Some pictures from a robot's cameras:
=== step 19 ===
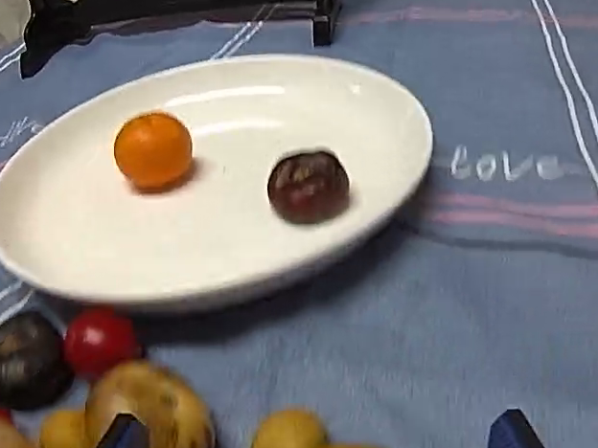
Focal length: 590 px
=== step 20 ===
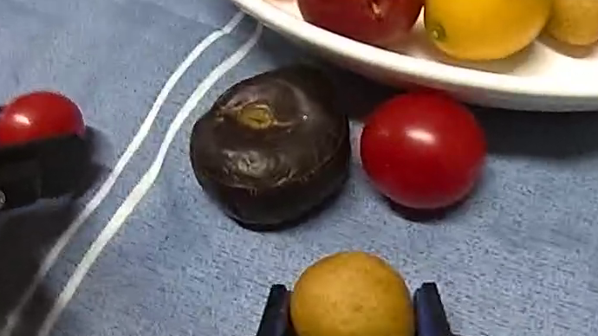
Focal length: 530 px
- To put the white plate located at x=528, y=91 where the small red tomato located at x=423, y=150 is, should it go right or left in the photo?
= left
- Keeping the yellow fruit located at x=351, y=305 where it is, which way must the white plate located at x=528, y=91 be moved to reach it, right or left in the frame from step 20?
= left
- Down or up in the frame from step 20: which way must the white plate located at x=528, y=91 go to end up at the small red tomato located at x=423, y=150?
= down
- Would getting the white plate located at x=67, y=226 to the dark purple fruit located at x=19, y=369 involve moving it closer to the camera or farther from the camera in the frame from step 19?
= closer
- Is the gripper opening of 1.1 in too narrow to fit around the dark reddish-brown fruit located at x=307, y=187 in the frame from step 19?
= yes
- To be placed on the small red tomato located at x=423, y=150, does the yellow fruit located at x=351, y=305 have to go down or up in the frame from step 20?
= up
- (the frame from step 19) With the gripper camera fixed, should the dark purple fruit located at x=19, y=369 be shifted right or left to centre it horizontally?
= right
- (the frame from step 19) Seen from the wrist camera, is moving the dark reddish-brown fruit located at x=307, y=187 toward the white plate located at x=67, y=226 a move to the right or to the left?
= left
